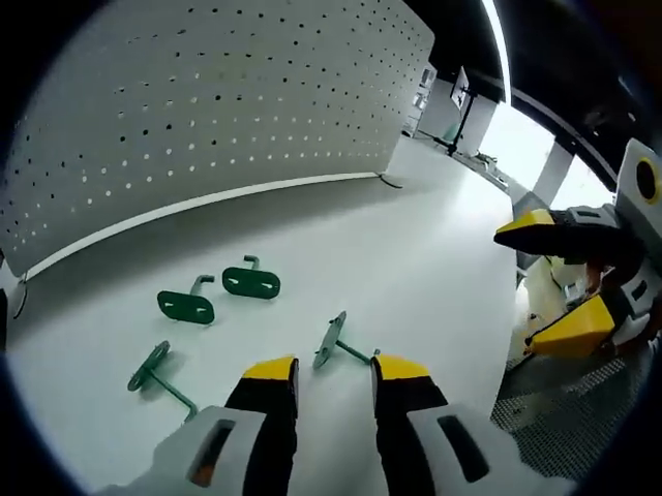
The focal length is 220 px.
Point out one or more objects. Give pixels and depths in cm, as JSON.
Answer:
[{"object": "white worktop", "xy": [414, 258], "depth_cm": 25.1}, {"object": "white perforated metal pegboard panel", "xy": [206, 113], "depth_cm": 16.0}]

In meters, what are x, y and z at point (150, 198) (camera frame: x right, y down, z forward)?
(-0.198, -0.061, 0.170)

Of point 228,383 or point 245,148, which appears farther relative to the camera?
point 245,148

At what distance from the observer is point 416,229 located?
30.9 cm

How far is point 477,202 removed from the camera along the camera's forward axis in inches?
23.69

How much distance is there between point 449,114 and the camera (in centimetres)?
355.1

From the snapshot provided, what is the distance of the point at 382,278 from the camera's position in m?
0.21

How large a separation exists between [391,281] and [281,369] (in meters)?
0.15

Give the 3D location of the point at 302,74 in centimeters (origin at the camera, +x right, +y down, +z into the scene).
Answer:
(-3.6, -21.6, 19.5)

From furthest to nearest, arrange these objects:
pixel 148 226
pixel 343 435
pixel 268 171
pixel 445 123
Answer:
1. pixel 445 123
2. pixel 268 171
3. pixel 148 226
4. pixel 343 435

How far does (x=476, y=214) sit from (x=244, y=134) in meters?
0.56

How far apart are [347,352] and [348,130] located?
1.031 feet

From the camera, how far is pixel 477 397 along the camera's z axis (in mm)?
129

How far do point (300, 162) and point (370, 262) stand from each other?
179 mm

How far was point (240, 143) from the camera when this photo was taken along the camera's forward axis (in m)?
0.21

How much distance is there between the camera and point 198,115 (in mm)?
155

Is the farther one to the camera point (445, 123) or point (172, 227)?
point (445, 123)

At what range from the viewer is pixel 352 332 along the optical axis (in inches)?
6.26
